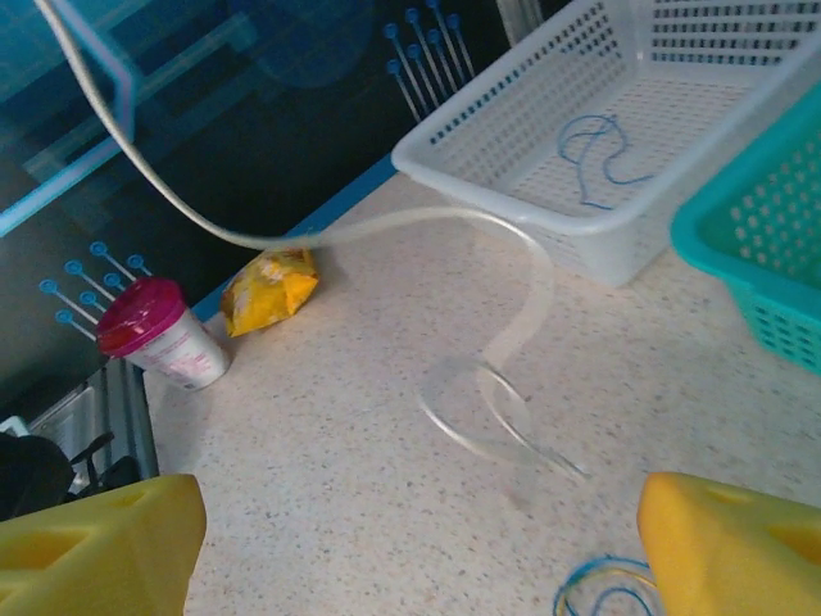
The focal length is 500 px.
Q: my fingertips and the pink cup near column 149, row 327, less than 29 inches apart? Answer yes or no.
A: yes
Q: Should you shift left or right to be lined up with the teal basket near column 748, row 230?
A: Should be right.
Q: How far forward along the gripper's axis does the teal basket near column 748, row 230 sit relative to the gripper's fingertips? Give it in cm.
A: 21.0 centimeters from the fingertips.
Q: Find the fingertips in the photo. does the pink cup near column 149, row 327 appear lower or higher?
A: In the photo, the pink cup near column 149, row 327 appears higher than the fingertips.
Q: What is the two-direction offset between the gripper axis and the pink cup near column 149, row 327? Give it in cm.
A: It's 24.8 centimeters to the left and 14.6 centimeters down.
